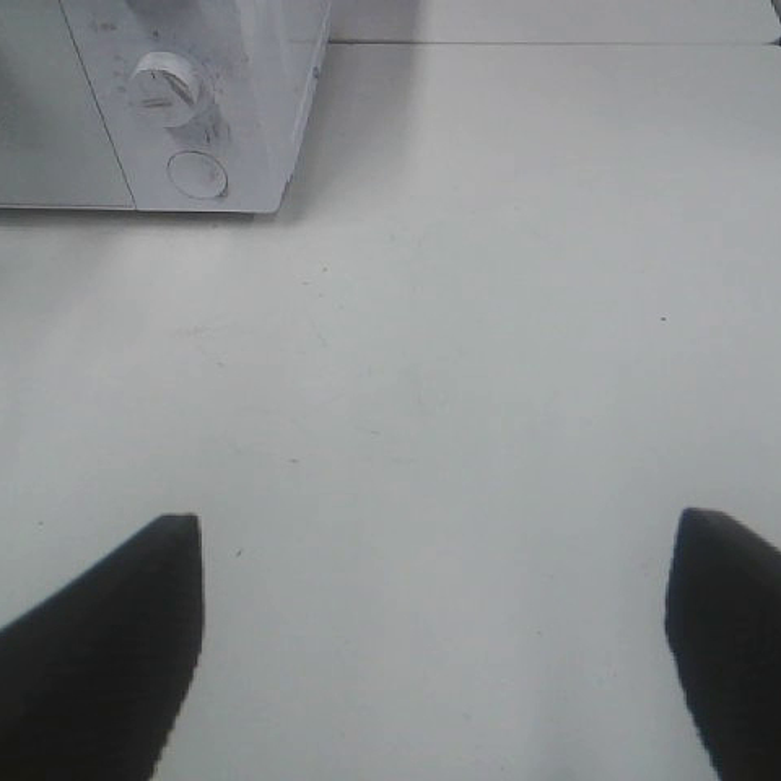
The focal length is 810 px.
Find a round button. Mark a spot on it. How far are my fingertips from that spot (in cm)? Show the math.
Where the fingertips would meet: pixel (436, 570), depth: about 12.0 cm
Round button: pixel (196, 171), depth: about 50.0 cm
Ahead = object depth - fingertip depth = 50.0 - 12.0 = 38.0 cm
Right of the fingertips: about -14.7 cm
Down from the fingertips: about -14.6 cm
Total distance = sqrt(ahead^2 + right^2 + down^2) = sqrt(38.0^2 + (-14.7)^2 + (-14.6)^2) = 43.3 cm
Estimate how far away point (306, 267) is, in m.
0.51
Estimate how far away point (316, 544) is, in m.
0.39
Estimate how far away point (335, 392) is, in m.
0.45
